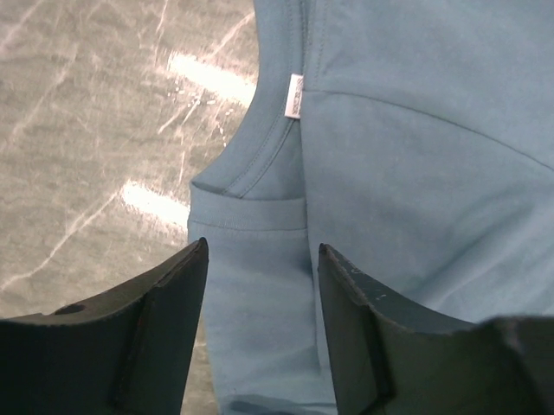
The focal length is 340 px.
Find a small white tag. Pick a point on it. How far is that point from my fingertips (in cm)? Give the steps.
Where the fingertips would meet: pixel (262, 250), depth ≈ 14.9 cm
Small white tag: pixel (297, 79), depth ≈ 20.2 cm
Forward = object depth − fingertip depth = 20.2 − 14.9 = 5.3 cm
Right of the fingertips ≈ 1.9 cm
Down from the fingertips ≈ -9.5 cm
Distance = √(forward² + right² + down²) = √(5.3² + 1.9² + (-9.5)²) = 11.0 cm
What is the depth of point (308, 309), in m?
0.233
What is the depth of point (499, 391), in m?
0.034
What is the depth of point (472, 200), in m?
0.220
